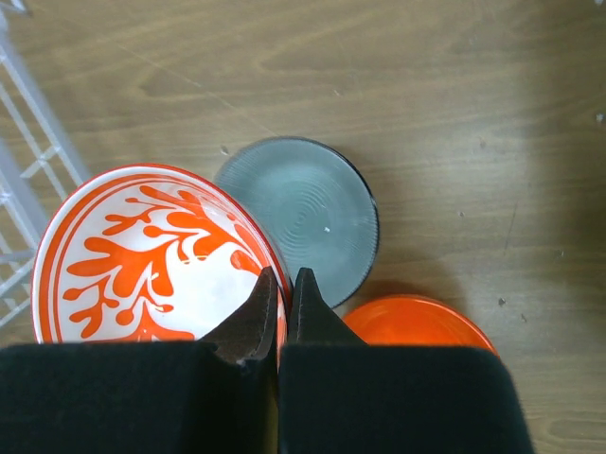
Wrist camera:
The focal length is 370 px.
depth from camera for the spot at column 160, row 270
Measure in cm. 17.8
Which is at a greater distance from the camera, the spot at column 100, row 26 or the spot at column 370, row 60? spot at column 100, row 26
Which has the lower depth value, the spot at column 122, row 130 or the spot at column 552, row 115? spot at column 552, row 115
